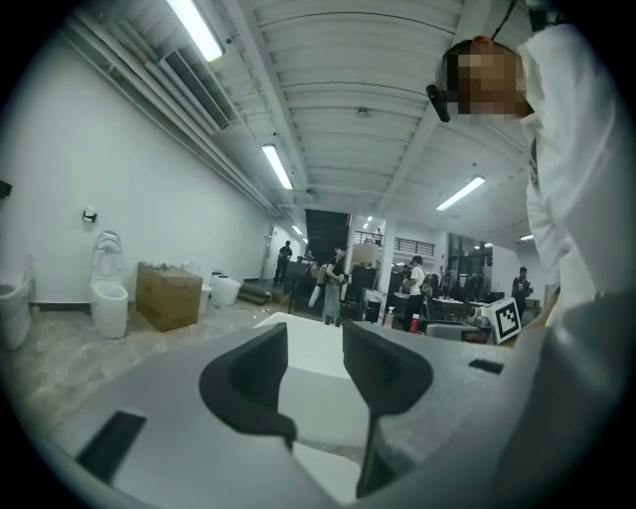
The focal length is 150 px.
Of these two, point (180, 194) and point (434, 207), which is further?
point (434, 207)

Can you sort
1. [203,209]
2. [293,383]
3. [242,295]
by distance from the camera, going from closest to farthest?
[293,383] < [203,209] < [242,295]

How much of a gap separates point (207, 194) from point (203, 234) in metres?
0.755

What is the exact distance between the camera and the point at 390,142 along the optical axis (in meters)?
1.711

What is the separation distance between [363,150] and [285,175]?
134.2 centimetres

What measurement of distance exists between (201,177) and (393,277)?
15.290ft

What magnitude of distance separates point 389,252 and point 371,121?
2.803m

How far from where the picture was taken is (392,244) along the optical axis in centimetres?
348.7

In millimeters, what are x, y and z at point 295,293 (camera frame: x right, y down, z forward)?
(-474, 978, 3311)

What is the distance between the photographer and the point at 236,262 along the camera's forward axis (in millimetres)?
3584

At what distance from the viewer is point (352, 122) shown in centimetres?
154.1

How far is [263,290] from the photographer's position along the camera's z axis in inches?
141.39

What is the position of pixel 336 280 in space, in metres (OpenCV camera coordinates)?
(0.355, 0.541, 2.641)

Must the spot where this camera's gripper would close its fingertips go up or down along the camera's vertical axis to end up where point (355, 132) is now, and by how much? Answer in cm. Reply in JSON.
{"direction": "up", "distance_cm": 165.5}

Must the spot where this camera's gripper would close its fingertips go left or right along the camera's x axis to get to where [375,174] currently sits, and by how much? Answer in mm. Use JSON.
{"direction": "right", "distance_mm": 1069}

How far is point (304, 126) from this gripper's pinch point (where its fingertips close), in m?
2.398

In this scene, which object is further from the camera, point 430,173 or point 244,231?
point 244,231

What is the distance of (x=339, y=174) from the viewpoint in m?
2.711

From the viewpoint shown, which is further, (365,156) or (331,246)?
(331,246)

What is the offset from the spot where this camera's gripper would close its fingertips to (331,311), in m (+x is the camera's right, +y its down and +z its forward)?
(0.255, 1.029, 2.433)

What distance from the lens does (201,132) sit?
4.717 ft

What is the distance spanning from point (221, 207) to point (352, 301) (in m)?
3.755

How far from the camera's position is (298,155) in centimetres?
212.8

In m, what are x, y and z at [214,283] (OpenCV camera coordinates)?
(-2.121, 0.689, 2.730)

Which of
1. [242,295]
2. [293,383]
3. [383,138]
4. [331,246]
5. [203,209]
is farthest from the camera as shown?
[331,246]

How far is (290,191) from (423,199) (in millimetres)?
3158

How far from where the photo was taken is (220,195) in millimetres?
2669
